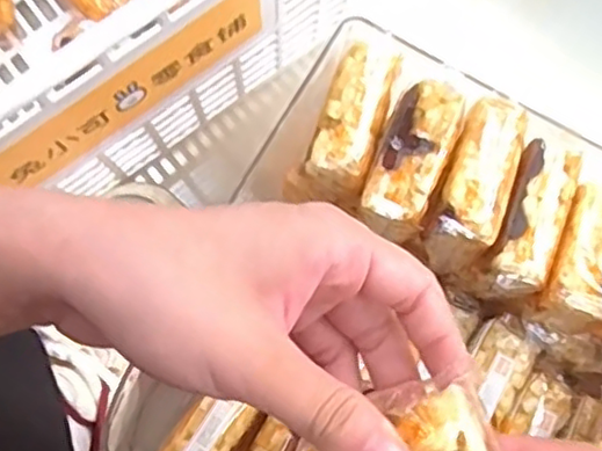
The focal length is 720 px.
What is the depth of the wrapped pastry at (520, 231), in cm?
39.1
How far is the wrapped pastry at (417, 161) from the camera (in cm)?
38.9
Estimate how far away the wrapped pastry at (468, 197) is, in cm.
38.5
